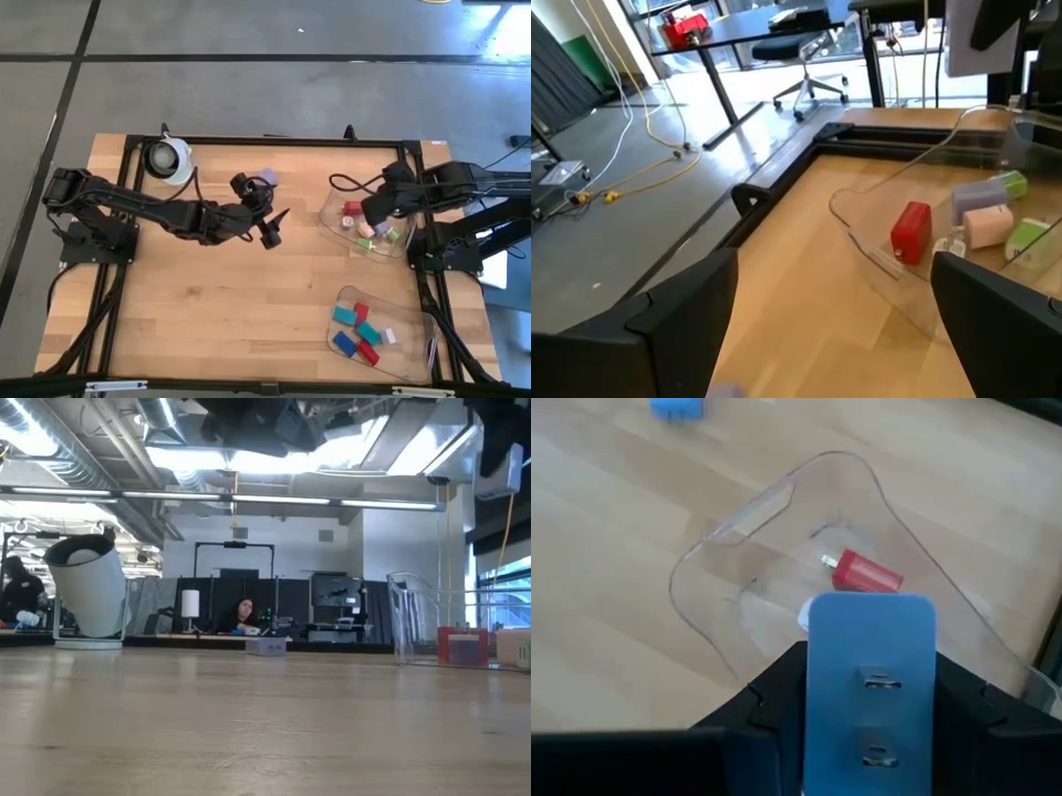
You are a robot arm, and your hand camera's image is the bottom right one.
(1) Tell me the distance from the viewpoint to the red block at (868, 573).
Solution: Approximately 0.294 metres.
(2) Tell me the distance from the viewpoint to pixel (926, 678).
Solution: Approximately 0.078 metres.
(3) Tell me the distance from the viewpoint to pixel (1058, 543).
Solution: Approximately 0.323 metres.
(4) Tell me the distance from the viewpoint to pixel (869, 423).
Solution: Approximately 0.364 metres.
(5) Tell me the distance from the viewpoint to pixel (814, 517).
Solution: Approximately 0.359 metres.
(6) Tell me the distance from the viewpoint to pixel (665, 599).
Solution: Approximately 0.367 metres.
